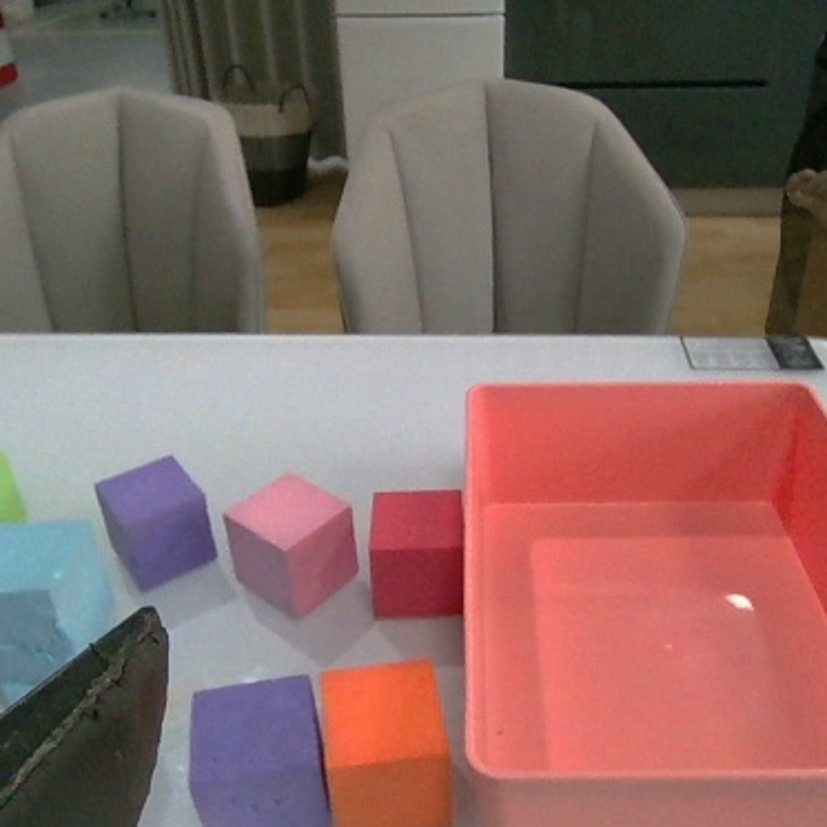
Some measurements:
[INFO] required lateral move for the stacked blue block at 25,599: left
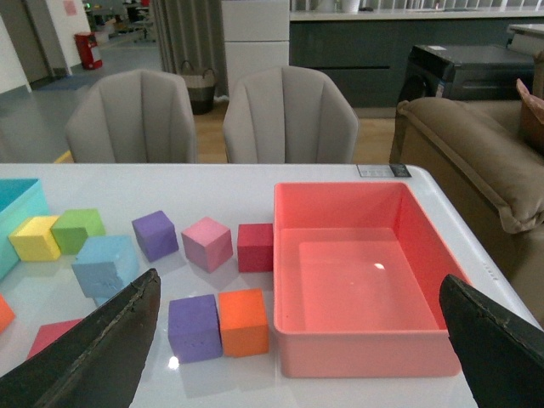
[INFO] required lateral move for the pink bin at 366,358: right
